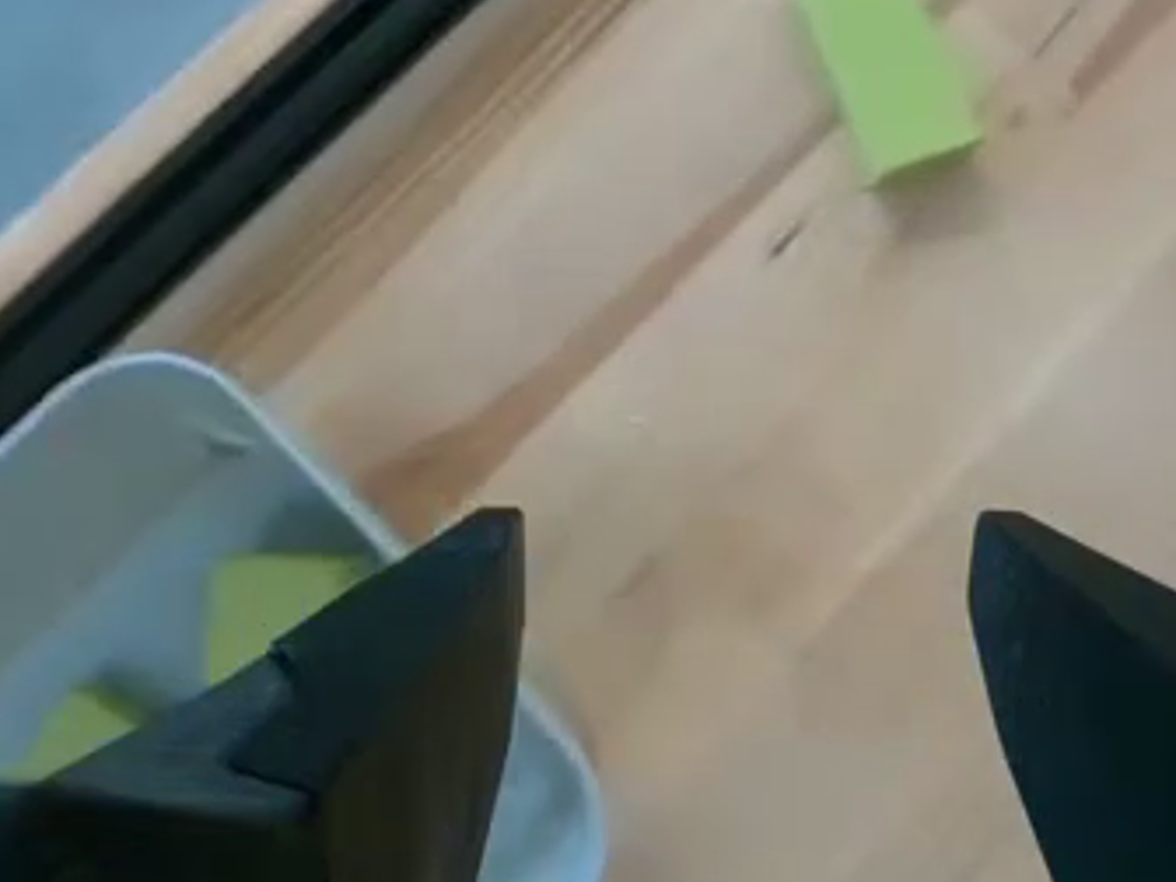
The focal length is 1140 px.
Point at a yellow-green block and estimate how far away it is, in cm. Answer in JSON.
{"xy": [894, 68], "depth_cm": 29.8}
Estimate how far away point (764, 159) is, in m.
0.307
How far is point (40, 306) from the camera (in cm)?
28.5
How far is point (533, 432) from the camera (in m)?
0.293
